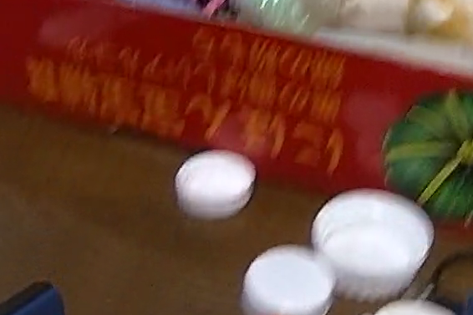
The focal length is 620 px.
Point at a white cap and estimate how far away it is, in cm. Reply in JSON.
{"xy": [287, 280], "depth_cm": 20.4}
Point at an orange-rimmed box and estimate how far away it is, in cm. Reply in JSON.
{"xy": [328, 118], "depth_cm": 23.1}
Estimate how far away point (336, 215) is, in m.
0.223
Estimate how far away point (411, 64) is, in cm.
20.7
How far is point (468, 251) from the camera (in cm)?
23.0
